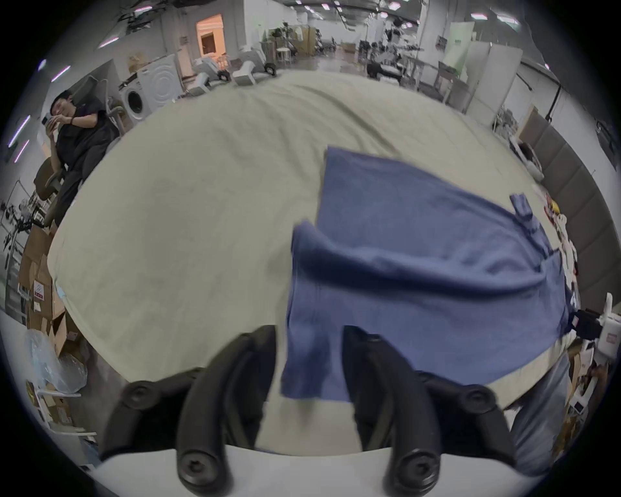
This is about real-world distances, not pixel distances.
the spot at pixel [270, 182] to the spot at pixel [228, 237] straight line: 8.4 centimetres
the spot at pixel [418, 209] distance from lens: 19.8 centimetres
the spot at pixel [438, 233] distance to camera: 18.5 centimetres
nearest to cam (the spot at pixel [236, 134]|the spot at pixel [314, 331]): the spot at pixel [314, 331]
the spot at pixel [228, 237] or the spot at pixel [270, 182] in front: the spot at pixel [228, 237]
distance camera to the spot at pixel [295, 251]: 16.4 centimetres
